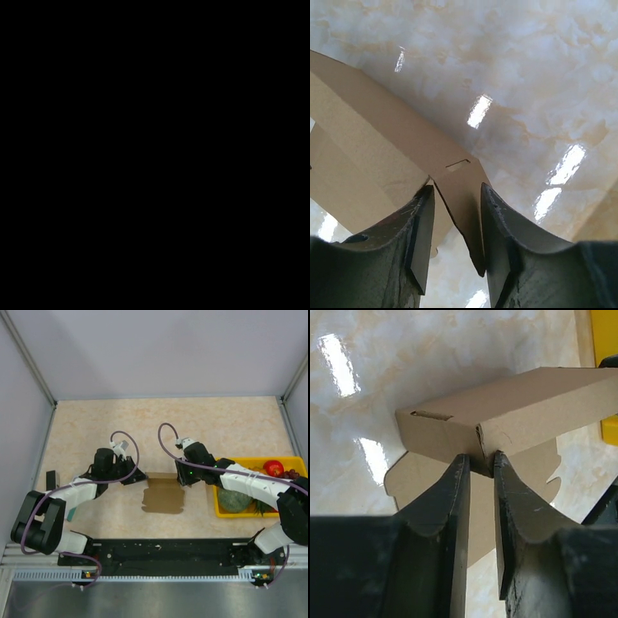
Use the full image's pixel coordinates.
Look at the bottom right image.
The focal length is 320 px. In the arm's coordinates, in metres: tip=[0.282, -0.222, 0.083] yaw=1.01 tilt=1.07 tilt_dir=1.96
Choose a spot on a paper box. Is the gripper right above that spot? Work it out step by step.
Paper box: pixel (524, 416)
Spot straight below the gripper: (431, 452)
Error right in the image ≈ 0.017 m
Error up in the image ≈ 0.021 m
Image right, in the arm's axes = (cos(yaw), sin(yaw)) = (cos(1.01), sin(1.01)) = (0.532, 0.847)
Image up, in the arm's axes = (-sin(yaw), cos(yaw)) = (-0.847, 0.532)
Move = error right · image right + error up · image up = 0.017 · (0.532, 0.847) + 0.021 · (-0.847, 0.532) = (-0.009, 0.026) m
Goal = tip + move = (0.282, -0.222) + (-0.009, 0.026) = (0.273, -0.196) m
Length of the move = √((-0.009)² + 0.026²) = 0.028 m
Lined up (within 0.02 m)? 0.028 ≥ 0.02, so no
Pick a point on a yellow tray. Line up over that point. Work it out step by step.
Yellow tray: pixel (616, 313)
Spot straight below the gripper: (431, 452)
Error right in the image ≈ 0.235 m
Error up in the image ≈ 0.115 m
Image right, in the arm's axes = (cos(yaw), sin(yaw)) = (cos(1.01), sin(1.01)) = (0.532, 0.847)
Image up, in the arm's axes = (-sin(yaw), cos(yaw)) = (-0.847, 0.532)
Move = error right · image right + error up · image up = 0.235 · (0.532, 0.847) + 0.115 · (-0.847, 0.532) = (0.028, 0.260) m
Goal = tip + move = (0.282, -0.222) + (0.028, 0.260) = (0.310, 0.038) m
Length of the move = √(0.028² + 0.260²) = 0.262 m
Lined up to begin with (within 0.02 m)? 0.262 ≥ 0.02, so no
